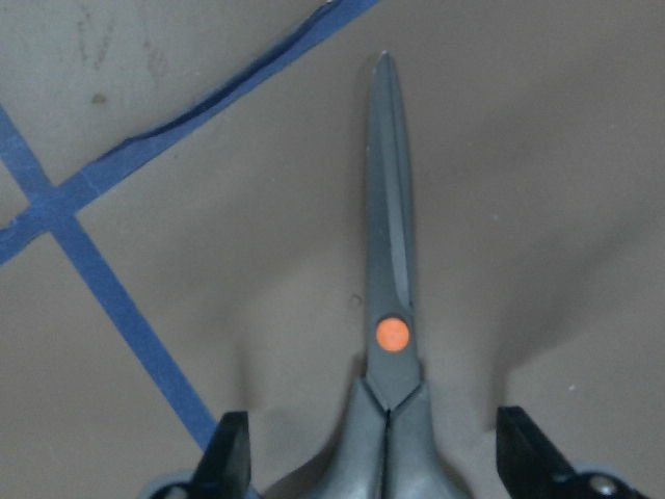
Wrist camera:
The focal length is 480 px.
The distance between the lens and the surface at (x=475, y=173) is 14.5 centimeters.
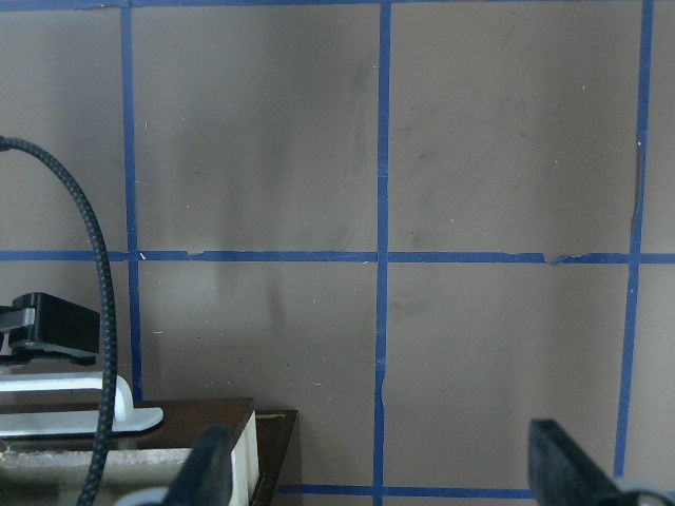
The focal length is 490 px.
The distance between the lens and the surface at (x=105, y=479) is 35.5 centimeters.
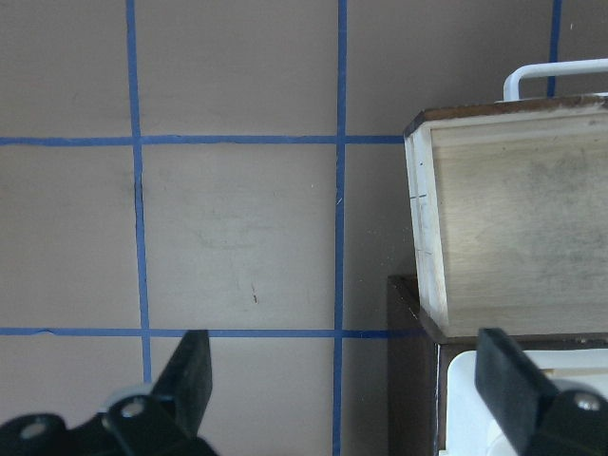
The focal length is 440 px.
The distance between the lens and the surface at (x=23, y=221) is 53.5 centimeters.
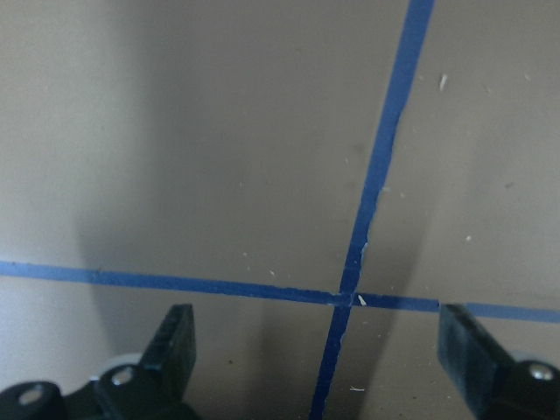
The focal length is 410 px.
The distance between the lens and the surface at (x=115, y=190) is 20.4 centimeters.
